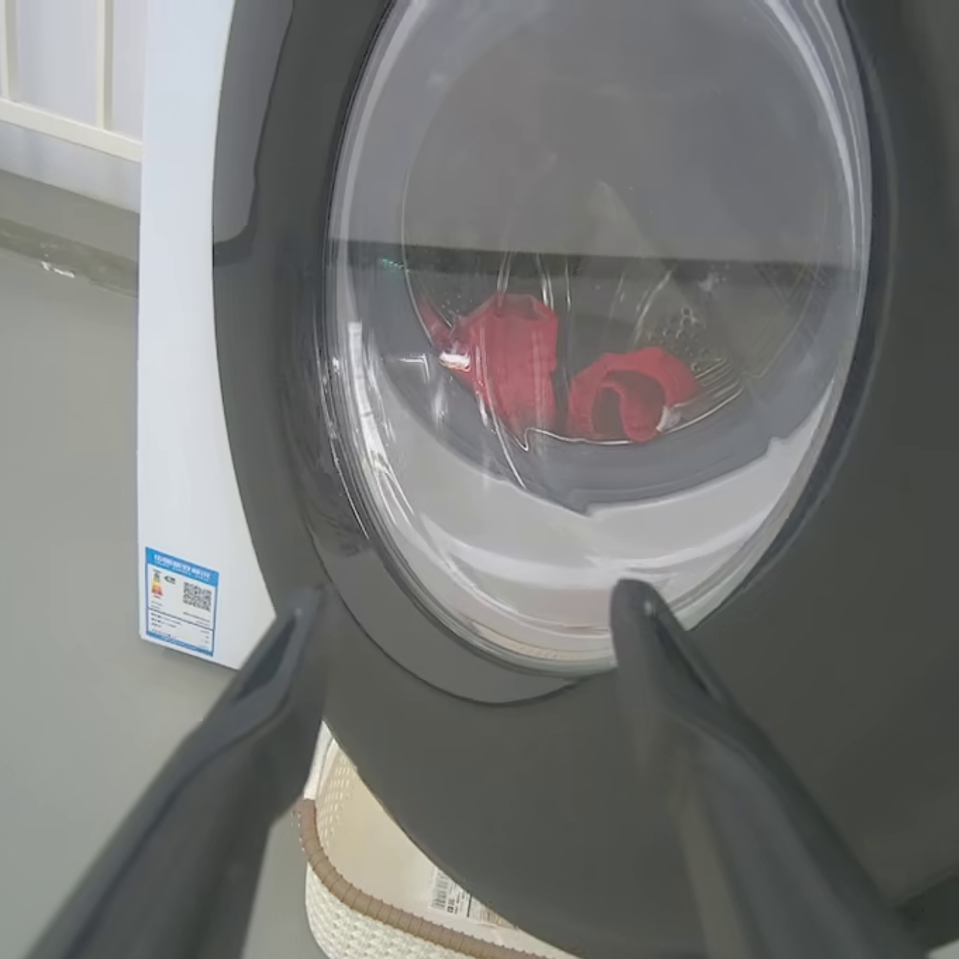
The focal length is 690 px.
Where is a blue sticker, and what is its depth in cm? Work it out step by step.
Pixel: (180, 599)
Endpoints: (145, 601), (218, 604)
Apparent span = sqrt((218 - 145)^2 + (604 - 601)^2) = 73 px
True span: about 6.5 cm
Distance = focal length * true span / apparent span = 690 * 6.5 / 73 = 61.4 cm
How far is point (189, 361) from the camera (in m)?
0.47
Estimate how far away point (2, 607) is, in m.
0.59
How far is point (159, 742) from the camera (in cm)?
54.7
